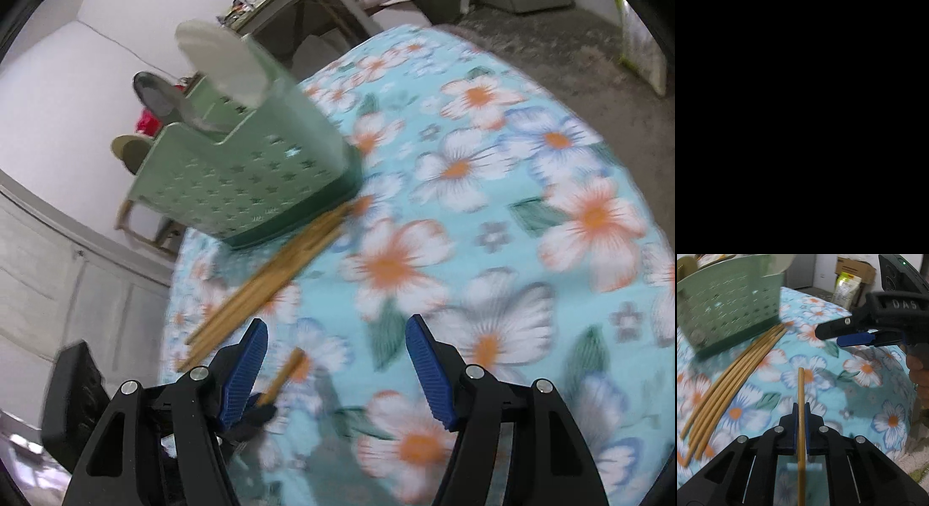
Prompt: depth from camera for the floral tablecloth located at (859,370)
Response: about 160 mm

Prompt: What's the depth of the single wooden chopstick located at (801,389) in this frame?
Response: about 131 mm

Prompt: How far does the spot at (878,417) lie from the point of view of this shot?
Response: about 123 mm

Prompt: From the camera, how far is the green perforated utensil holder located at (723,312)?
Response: about 117 mm

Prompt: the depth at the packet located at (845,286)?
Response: about 1022 mm

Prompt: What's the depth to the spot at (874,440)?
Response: about 108 mm

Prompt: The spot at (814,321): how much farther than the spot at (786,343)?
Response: about 37 mm

